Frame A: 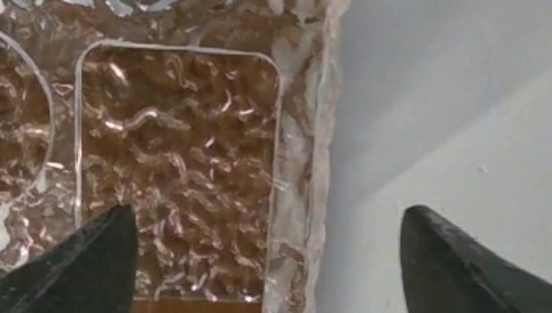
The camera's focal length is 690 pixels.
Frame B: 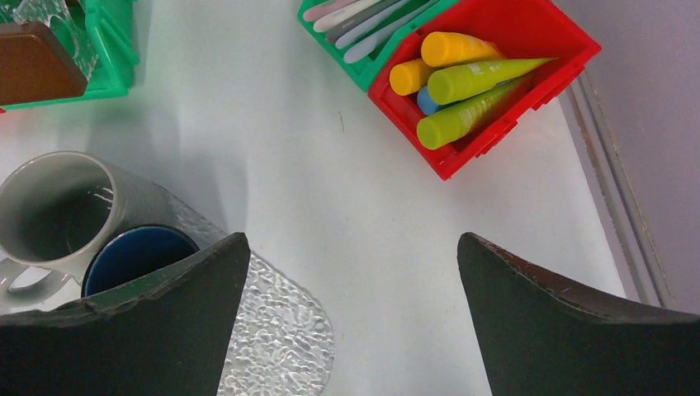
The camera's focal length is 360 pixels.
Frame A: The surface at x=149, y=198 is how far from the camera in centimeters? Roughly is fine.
20 cm
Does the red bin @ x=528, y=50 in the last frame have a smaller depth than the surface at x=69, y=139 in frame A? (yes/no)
no
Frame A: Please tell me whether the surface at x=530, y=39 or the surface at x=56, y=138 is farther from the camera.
the surface at x=530, y=39
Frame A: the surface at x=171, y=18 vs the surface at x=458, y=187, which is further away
the surface at x=458, y=187
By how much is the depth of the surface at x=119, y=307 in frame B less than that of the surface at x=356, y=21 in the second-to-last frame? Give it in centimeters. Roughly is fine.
15 cm
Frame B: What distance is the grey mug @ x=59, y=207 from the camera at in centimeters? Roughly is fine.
32 cm
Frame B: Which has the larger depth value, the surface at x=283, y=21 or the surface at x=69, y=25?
the surface at x=283, y=21
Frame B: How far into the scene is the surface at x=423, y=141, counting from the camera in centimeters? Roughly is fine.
31 cm
